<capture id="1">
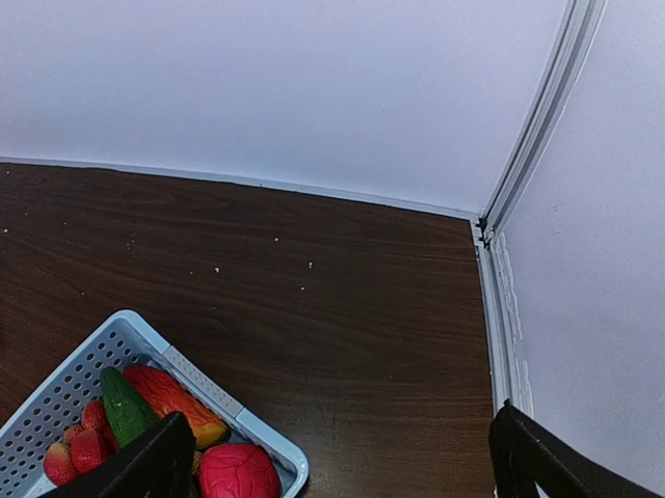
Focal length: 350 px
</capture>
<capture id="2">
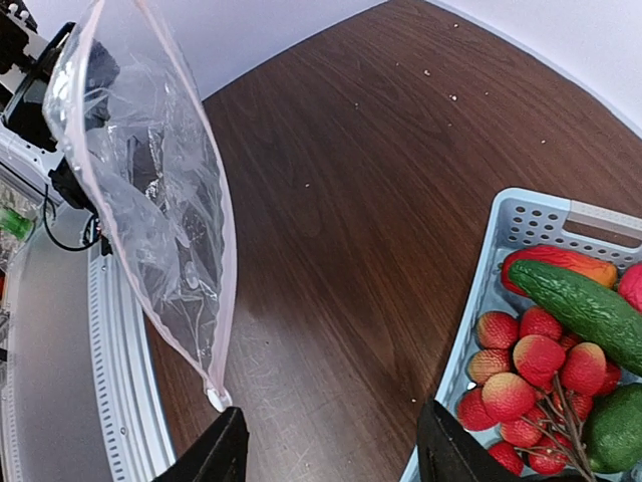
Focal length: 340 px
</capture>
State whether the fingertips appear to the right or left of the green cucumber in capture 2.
Left.
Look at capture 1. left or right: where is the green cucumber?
Left.
